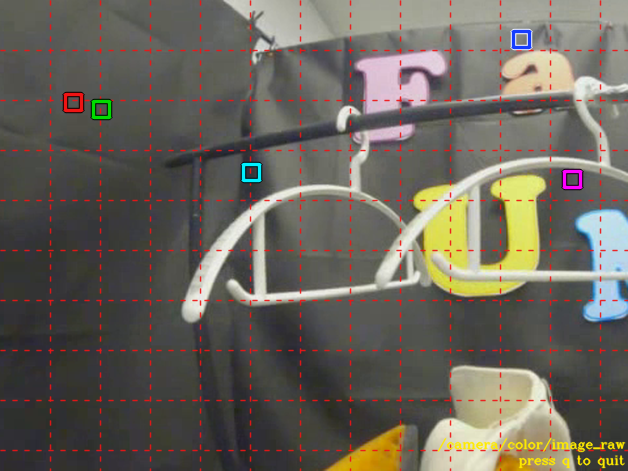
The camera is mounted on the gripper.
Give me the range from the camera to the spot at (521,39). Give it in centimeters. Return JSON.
{"answer_cm": 103.9}
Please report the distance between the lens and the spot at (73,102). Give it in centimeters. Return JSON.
{"answer_cm": 80.0}
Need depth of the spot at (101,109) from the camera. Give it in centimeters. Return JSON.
{"answer_cm": 87.1}
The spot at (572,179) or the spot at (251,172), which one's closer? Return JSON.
{"answer": "spot at (572,179)"}
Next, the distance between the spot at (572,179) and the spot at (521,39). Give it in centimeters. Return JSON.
{"answer_cm": 56.3}
